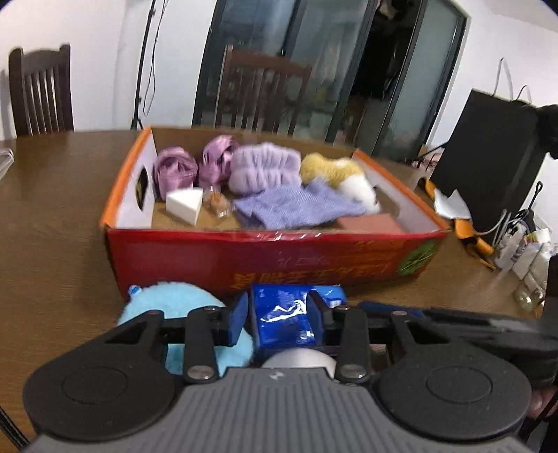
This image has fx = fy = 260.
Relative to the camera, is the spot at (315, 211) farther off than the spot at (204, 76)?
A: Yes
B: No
B: No

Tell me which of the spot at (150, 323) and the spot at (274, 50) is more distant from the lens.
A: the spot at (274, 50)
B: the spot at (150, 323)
A: the spot at (274, 50)

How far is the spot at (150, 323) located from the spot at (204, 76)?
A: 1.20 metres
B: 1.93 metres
B: 1.93 metres

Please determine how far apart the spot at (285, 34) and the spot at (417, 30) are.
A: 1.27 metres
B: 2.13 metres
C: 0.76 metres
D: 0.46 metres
A: 1.27 metres

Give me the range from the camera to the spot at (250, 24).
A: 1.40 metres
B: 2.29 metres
A: 1.40 metres

